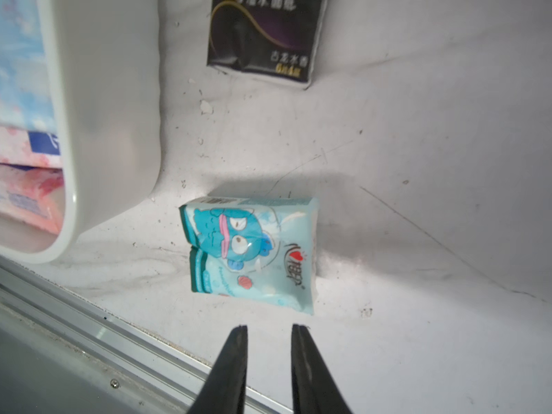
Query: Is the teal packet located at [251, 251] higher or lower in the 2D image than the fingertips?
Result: higher
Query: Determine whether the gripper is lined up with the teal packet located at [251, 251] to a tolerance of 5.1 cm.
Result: yes
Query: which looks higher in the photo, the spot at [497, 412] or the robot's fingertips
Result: the robot's fingertips
